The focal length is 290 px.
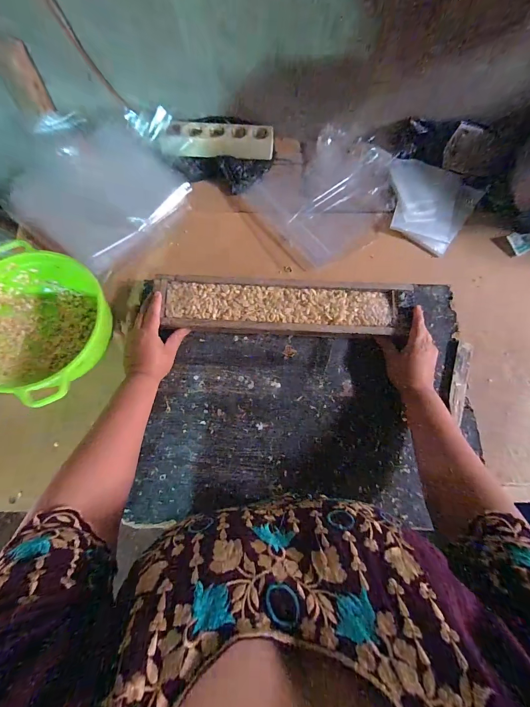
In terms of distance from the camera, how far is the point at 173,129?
56.5 centimetres

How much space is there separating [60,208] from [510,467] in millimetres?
1018

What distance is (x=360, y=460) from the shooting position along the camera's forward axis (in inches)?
18.40

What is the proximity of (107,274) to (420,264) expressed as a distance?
59.1cm

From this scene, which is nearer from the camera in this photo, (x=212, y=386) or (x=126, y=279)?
(x=212, y=386)

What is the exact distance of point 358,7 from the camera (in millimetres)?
458

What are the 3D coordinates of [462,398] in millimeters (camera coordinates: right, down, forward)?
(321, 71, 488)

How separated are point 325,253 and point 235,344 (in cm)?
24.9

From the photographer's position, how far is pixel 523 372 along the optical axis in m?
0.524

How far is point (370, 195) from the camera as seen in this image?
0.593 m

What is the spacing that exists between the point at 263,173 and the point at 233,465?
56.7cm

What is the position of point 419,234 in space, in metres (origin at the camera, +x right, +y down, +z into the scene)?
(0.302, -0.236, 0.572)

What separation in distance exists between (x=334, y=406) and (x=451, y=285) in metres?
0.323

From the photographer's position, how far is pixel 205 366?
19.33 inches

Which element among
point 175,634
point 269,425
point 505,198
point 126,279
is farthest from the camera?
point 505,198

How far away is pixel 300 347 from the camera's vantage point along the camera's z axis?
49.8 cm

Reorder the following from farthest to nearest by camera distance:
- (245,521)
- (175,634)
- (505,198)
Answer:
(505,198) > (245,521) > (175,634)

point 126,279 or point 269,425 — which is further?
point 126,279

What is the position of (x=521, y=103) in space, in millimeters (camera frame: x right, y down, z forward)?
(471, -461, 528)

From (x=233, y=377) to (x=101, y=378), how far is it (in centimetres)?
34.0

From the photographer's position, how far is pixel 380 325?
0.479 meters

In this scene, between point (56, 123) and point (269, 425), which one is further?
point (56, 123)

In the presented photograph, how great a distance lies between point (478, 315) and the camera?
0.528 m
